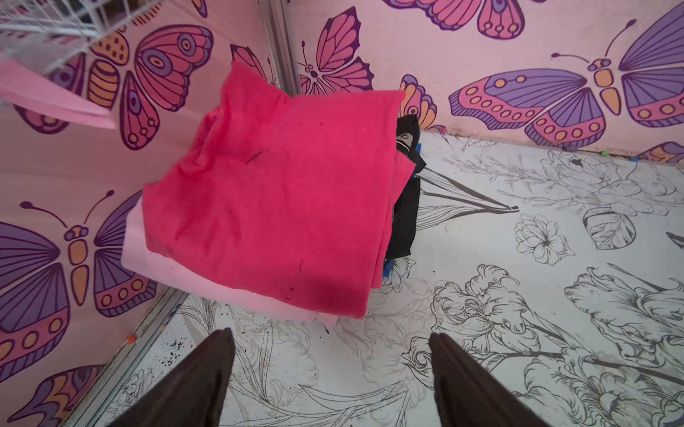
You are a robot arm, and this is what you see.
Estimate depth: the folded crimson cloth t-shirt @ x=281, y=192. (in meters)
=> ~0.224 meters.
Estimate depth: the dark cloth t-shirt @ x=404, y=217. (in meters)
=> ~0.277 meters.
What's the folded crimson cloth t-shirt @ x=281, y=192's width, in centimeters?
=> ~19.6 centimeters.
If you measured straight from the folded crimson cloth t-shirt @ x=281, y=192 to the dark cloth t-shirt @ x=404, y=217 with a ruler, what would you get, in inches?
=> ~5.6 inches.
